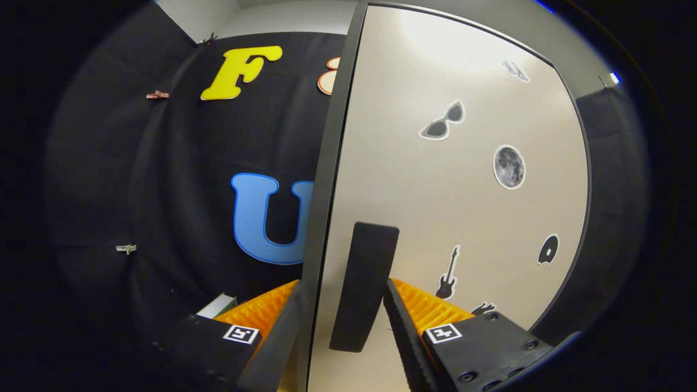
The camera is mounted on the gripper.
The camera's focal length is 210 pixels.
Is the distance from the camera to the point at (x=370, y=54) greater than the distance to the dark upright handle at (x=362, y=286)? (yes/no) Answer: Yes.
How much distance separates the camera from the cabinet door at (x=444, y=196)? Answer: 0.161 meters.
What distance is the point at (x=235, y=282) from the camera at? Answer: 0.595 meters.
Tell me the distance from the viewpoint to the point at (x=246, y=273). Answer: 0.609 meters.
